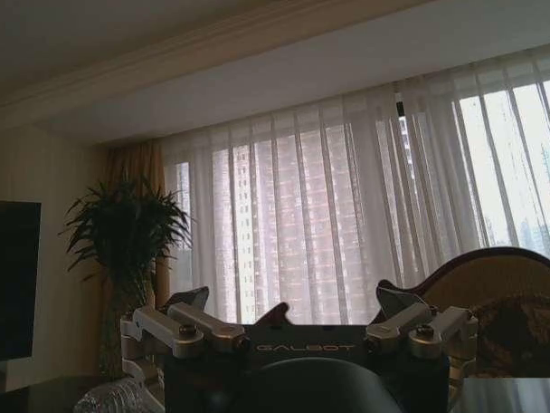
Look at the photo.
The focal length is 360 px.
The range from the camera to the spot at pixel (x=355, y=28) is 70.6 in.
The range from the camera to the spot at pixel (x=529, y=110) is 87.6 in.
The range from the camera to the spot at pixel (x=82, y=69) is 89.1 in.
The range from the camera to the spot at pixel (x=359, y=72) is 86.6 in.
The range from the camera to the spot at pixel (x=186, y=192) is 115.5 in.
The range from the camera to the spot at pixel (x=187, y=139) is 118.6 in.
